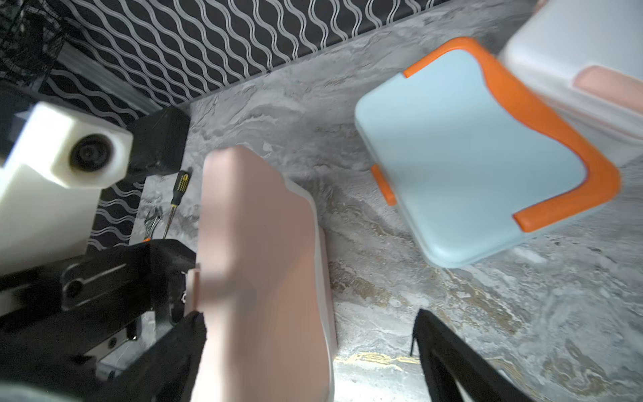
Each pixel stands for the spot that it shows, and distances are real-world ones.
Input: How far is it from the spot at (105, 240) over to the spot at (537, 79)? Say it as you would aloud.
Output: Ninety-eight centimetres
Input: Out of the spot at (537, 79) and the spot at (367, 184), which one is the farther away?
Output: The spot at (367, 184)
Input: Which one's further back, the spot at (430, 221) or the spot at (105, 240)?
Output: The spot at (105, 240)
